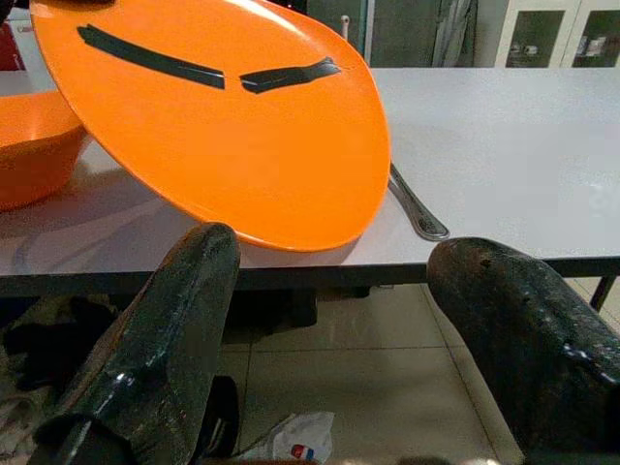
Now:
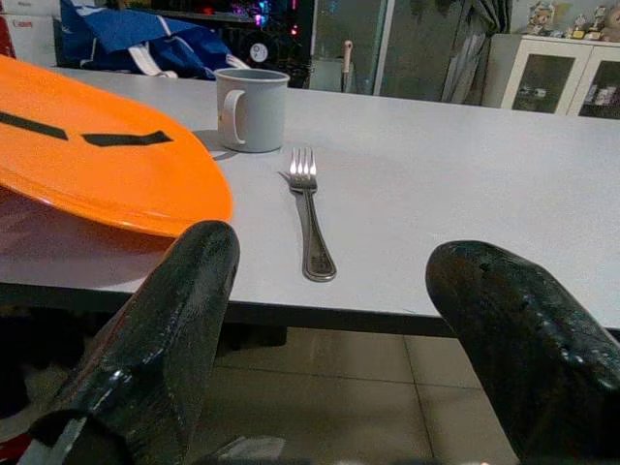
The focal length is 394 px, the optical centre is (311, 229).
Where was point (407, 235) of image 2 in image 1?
[497, 195]
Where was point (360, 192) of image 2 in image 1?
[431, 160]
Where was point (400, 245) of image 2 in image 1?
[496, 205]
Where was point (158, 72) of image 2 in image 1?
hidden
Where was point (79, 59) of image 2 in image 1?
hidden
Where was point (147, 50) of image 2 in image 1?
hidden
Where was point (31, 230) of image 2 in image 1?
[156, 226]
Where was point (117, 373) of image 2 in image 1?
on the gripper
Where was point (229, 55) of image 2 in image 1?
hidden
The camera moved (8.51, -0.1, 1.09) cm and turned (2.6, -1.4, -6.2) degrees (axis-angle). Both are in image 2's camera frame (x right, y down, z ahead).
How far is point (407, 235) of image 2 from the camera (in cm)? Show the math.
Same point in image 1: (497, 195)
Lens distortion: small
Without the rotation = (497, 195) rotated by (-2.6, 1.4, 6.2) degrees = (510, 234)
Shift in x = 510 - 407 = 103 px
Pixels from centre = 510 - 311 = 199 px
Depth = (focal length * move right - pixels from centre * move ahead) / shift = (394 * 8.51 - 199 * 1.09) / 103 = (3352.94 - 216.91) / 103 = 3136.03 / 103 = 30.4 cm
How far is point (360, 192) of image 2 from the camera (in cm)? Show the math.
Same point in image 1: (431, 160)
Lens distortion: small
Without the rotation = (431, 160) rotated by (-2.6, 1.4, 6.2) degrees = (447, 192)
Shift in x = 447 - 360 = 87 px
Pixels from centre = 447 - 311 = 136 px
Depth = (focal length * move right - pixels from centre * move ahead) / shift = (394 * 8.51 - 136 * 1.09) / 87 = (3352.94 - 148.24) / 87 = 3204.7 / 87 = 36.8 cm
